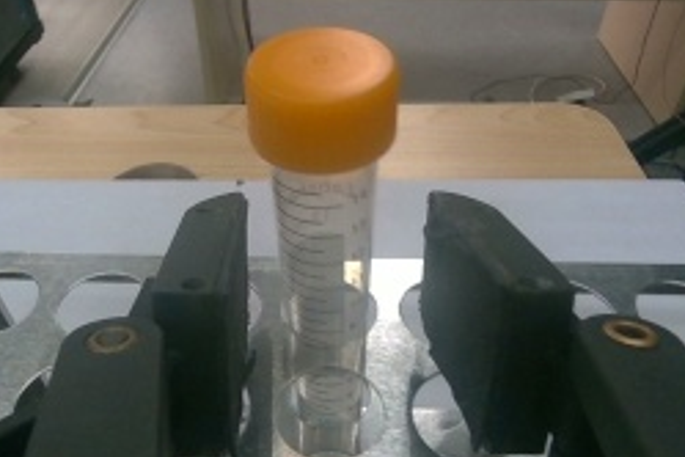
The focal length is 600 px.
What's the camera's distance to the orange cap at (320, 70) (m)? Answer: Roughly 0.079 m.
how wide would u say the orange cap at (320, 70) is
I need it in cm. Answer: About 2.0 cm.
